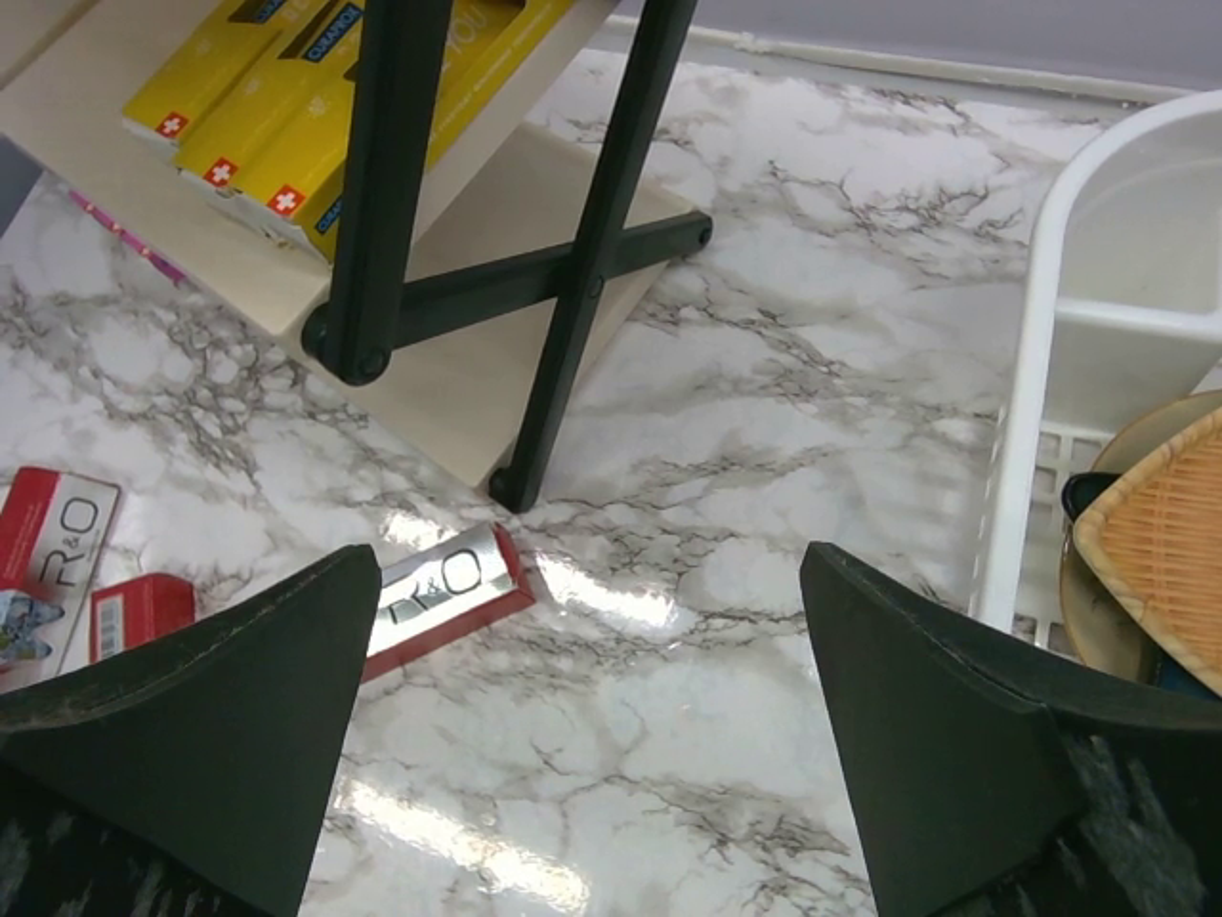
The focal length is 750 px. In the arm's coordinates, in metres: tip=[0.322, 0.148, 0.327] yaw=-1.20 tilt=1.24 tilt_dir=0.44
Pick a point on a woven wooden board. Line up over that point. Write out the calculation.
Woven wooden board: at (1148, 535)
Where the gripper would land: (705, 682)
Gap right in the picture ≈ 0.215 m
Gap up in the picture ≈ 0.055 m
Picture right, in the arm's axes = (cos(yaw), sin(yaw)) = (cos(-1.20), sin(-1.20)) = (0.362, -0.932)
Picture up, in the arm's axes = (-sin(yaw), cos(yaw)) = (0.932, 0.362)
Move = gap right × picture right + gap up × picture up = 0.215 × (0.362, -0.932) + 0.055 × (0.932, 0.362) = (0.129, -0.180) m
Target = tip + move = (0.322, 0.148) + (0.129, -0.180) = (0.451, -0.032) m
Length of the move = √(0.129² + (-0.180)²) = 0.221 m
Lined up already (within 0.02 m)? 0.221 ≥ 0.02, so no
